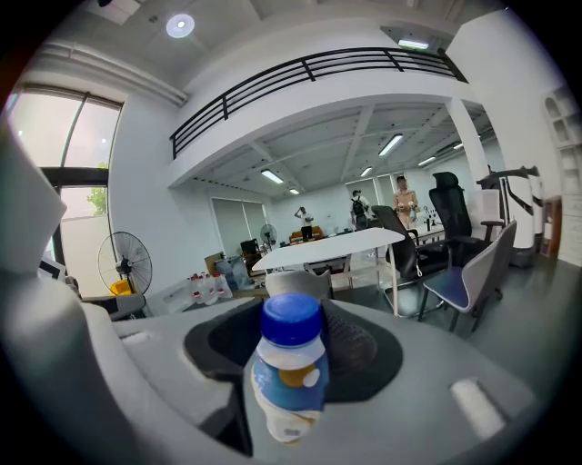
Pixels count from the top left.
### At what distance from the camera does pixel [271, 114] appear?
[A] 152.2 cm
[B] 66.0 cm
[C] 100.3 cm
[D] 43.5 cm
[A] 152.2 cm

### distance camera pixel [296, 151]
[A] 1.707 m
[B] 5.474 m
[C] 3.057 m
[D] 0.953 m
[C] 3.057 m

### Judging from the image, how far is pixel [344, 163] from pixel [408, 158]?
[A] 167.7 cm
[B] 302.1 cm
[B] 302.1 cm

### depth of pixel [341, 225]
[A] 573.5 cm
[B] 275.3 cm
[A] 573.5 cm

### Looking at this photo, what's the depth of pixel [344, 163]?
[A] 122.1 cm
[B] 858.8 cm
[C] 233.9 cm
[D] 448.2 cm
[D] 448.2 cm

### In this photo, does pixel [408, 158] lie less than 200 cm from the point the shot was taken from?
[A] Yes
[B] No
[B] No

